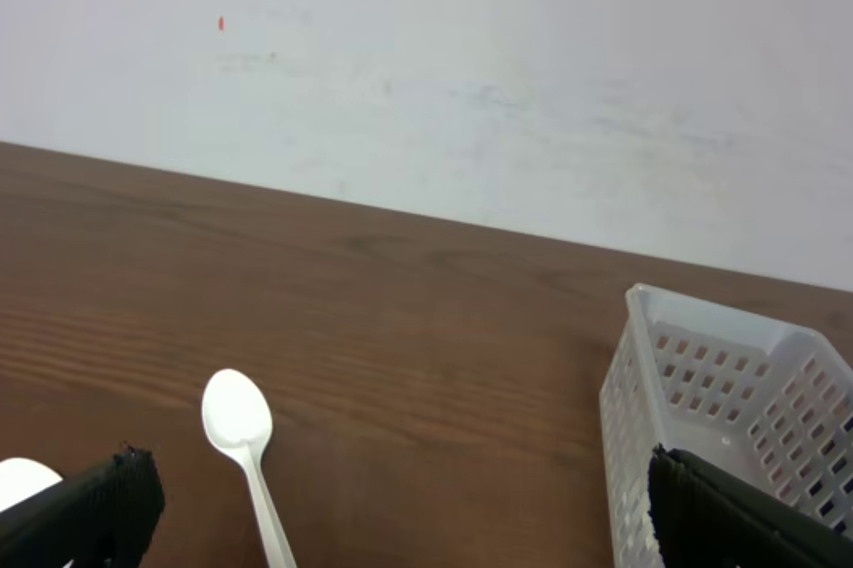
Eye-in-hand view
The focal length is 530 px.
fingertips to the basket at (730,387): 37 cm
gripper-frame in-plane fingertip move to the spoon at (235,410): 10 cm left / 13 cm down
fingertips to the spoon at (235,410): 23 cm
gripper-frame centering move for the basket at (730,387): 24 cm right / 15 cm down
